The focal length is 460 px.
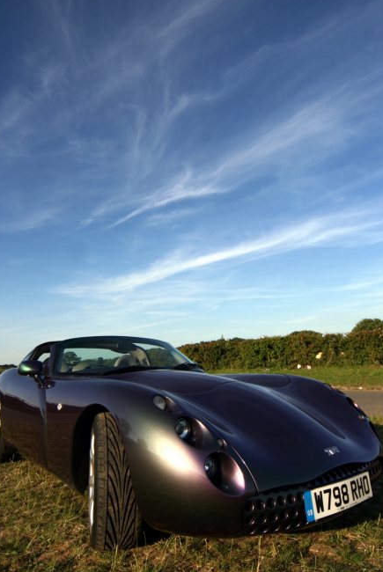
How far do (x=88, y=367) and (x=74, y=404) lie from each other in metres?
0.65

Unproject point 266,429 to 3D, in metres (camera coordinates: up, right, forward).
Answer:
(-0.77, 0.40, 2.47)

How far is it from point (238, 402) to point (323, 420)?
60 centimetres

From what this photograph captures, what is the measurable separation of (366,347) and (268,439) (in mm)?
18593

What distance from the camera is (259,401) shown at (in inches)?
110

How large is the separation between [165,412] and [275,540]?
939 millimetres

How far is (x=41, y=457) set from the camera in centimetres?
322

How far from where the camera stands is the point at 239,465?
209 cm

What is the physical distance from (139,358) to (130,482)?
1600 millimetres

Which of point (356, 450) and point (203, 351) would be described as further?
point (203, 351)

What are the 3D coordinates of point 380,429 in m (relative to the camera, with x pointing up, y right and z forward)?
(-1.74, 2.28, 5.55)

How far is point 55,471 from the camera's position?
303 cm

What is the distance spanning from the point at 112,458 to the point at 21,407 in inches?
69.0

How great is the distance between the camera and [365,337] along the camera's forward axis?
19.6 metres

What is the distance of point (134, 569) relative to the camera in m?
2.10

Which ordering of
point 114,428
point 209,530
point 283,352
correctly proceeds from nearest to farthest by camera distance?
point 209,530
point 114,428
point 283,352

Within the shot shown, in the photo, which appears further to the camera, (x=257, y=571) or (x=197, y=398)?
(x=197, y=398)

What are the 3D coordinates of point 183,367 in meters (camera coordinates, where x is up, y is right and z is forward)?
(-0.68, -0.07, 3.81)

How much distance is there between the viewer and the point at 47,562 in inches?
88.3

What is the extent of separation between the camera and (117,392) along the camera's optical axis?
2531mm

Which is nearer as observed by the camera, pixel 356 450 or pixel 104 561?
pixel 104 561

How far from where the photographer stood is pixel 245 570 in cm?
211

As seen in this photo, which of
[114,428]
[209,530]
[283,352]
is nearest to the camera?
[209,530]
